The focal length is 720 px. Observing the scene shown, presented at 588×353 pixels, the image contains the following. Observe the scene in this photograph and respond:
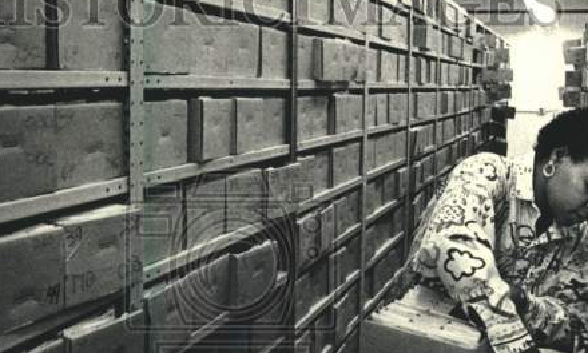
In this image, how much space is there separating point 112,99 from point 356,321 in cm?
276

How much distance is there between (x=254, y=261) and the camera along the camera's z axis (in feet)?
8.63

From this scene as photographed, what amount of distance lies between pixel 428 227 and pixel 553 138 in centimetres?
43

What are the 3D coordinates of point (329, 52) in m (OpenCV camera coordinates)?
(0.16, -0.57, 3.35)

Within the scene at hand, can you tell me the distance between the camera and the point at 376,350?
6.45 feet

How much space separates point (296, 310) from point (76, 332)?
1.63 meters

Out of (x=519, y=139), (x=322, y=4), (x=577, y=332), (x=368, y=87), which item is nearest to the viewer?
(x=577, y=332)

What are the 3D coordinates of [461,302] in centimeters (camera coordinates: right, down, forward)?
(44, 34, 200)

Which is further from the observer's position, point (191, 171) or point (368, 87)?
point (368, 87)

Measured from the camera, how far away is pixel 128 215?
1.87m

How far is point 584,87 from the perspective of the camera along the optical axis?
7343 mm

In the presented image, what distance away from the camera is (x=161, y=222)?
2.11 meters

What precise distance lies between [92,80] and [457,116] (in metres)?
6.94

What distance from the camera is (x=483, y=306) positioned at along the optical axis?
1931 mm

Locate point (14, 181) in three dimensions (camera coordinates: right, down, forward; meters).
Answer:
(-0.60, 0.01, 1.49)

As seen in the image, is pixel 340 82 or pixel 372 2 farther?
pixel 372 2

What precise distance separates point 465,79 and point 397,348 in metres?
7.28

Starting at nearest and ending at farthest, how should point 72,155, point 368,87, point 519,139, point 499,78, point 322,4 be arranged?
point 72,155, point 322,4, point 368,87, point 499,78, point 519,139

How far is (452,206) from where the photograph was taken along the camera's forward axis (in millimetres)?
2182

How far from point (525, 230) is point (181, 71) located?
1183 millimetres

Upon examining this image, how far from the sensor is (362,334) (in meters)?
2.00

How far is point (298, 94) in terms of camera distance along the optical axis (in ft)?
10.3

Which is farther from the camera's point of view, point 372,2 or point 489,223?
point 372,2
